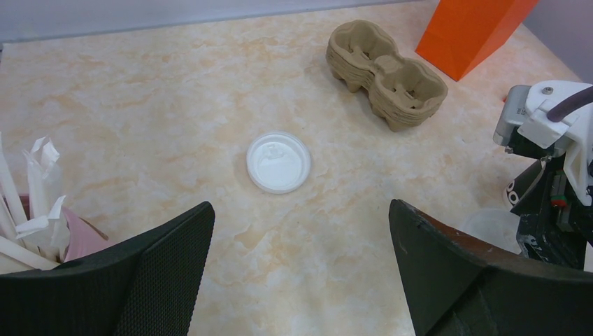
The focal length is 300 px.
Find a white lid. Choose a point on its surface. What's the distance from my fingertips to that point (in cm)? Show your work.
Where the fingertips would meet: at (301, 207), depth: about 14.9 cm
White lid: at (278, 157), depth: about 45.1 cm
Ahead = object depth - fingertip depth = 45.1 - 14.9 = 30.2 cm
Right of the fingertips: about -3.4 cm
Down from the fingertips: about -3.4 cm
Straight-line distance = sqrt(ahead^2 + right^2 + down^2) = sqrt(30.2^2 + (-3.4)^2 + (-3.4)^2) = 30.6 cm
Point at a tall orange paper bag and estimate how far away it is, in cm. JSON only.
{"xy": [472, 26], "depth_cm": 53.0}
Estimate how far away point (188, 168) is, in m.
0.448
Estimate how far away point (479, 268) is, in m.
0.073
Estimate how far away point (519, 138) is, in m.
0.198
